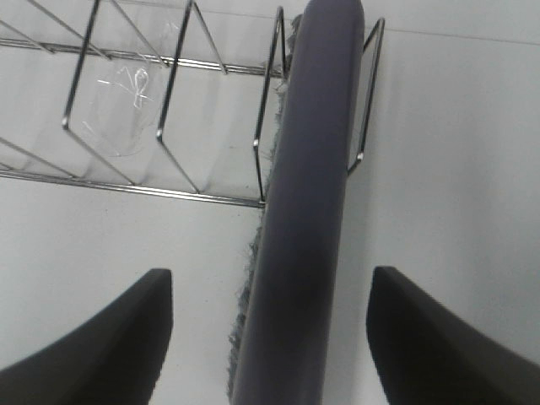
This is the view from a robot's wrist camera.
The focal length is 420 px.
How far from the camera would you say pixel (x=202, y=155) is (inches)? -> 10.7 in
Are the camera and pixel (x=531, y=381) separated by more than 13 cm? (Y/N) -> N
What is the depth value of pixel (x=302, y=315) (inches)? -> 6.6 in
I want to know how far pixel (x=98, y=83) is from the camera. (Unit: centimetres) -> 28.0 cm
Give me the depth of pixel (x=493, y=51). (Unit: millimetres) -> 282 mm
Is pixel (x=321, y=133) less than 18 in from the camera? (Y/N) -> Y
